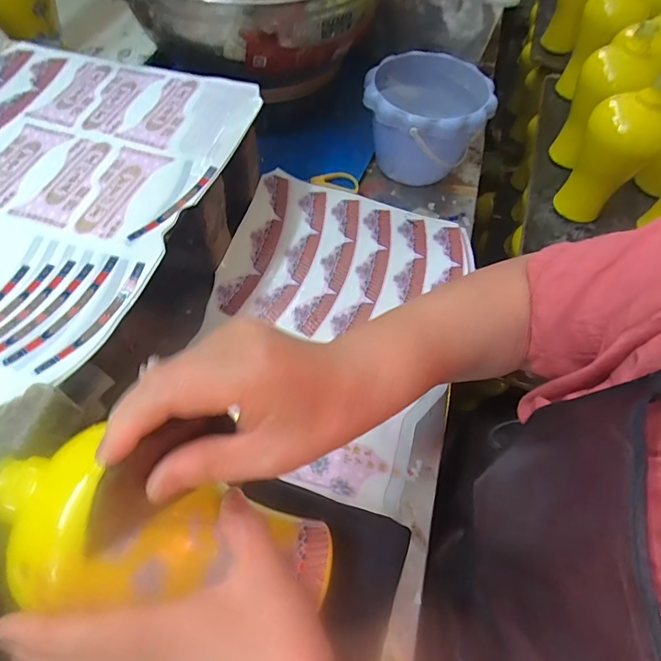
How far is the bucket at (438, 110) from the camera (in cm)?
58.7
